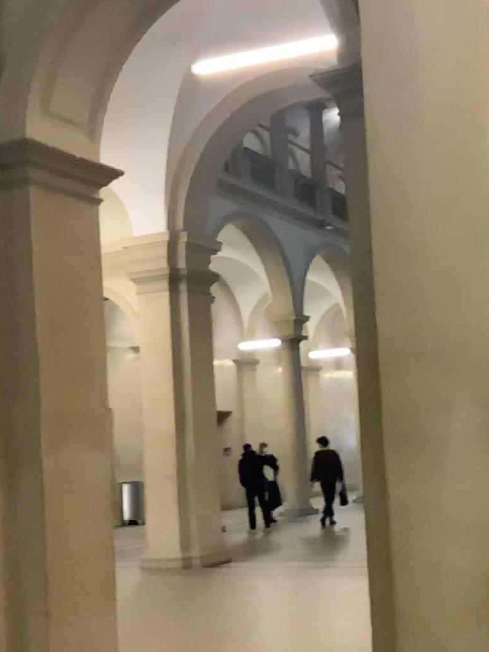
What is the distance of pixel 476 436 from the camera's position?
3.79 m

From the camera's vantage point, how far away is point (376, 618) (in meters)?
3.92

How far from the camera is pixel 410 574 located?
12.8 feet

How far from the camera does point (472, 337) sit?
3.84 metres

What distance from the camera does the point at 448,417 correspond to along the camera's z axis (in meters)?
3.88

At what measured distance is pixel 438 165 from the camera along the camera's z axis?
398cm

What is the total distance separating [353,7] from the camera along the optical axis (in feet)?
14.3

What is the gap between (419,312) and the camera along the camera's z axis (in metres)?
3.98
